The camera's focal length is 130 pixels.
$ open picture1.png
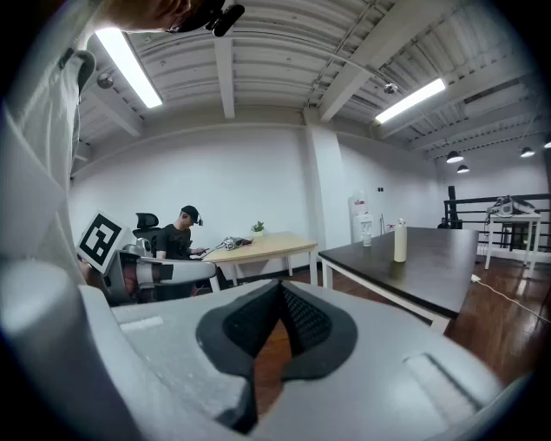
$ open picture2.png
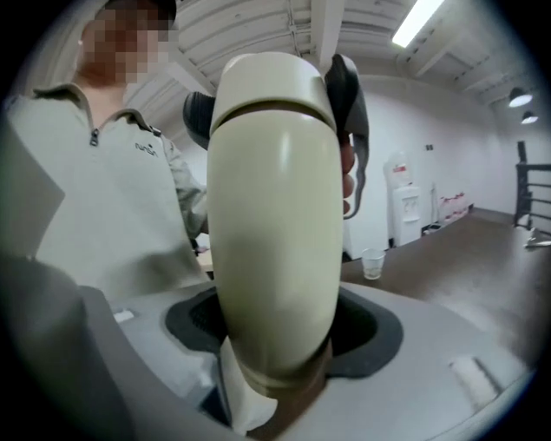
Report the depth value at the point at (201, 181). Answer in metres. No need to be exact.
Approx. 1.8 m
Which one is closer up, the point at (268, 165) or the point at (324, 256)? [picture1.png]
The point at (324, 256)
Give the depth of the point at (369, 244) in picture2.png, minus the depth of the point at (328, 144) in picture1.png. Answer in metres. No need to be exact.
-0.5 m
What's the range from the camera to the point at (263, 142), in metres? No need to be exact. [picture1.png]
Approx. 1.9 m
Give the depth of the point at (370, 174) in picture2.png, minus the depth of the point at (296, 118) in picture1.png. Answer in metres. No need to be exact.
-0.8 m
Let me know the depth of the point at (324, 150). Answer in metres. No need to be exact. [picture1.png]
Approx. 1.9 m
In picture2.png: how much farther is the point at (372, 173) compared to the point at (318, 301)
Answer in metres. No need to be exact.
Approx. 1.2 m
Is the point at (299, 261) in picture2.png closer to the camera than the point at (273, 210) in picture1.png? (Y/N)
Y
